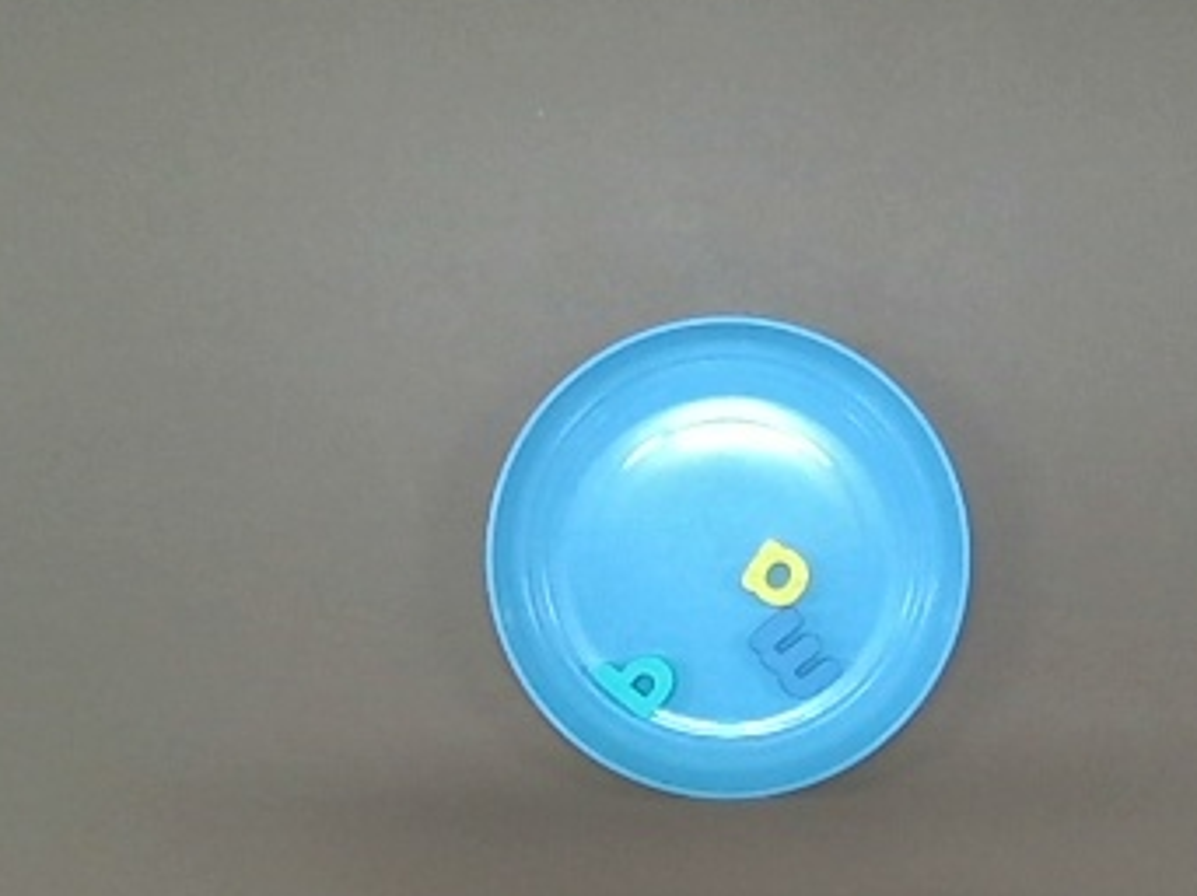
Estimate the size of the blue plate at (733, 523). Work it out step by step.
True size: about 19.6 cm
Opposite edges: (488, 556), (967, 556)
Size in pixels = 967 - 488 = 479 px
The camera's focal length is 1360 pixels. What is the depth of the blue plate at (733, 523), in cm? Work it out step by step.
Depth = focal length * true size / size in pixels = 1360 * 19.6 / 479 = 55.6 cm
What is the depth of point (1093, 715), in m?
0.58
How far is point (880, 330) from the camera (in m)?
0.57
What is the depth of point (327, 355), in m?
0.57
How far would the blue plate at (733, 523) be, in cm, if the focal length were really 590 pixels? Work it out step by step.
Depth = focal length * true size / size in pixels = 590 * 19.6 / 479 = 24.1 cm
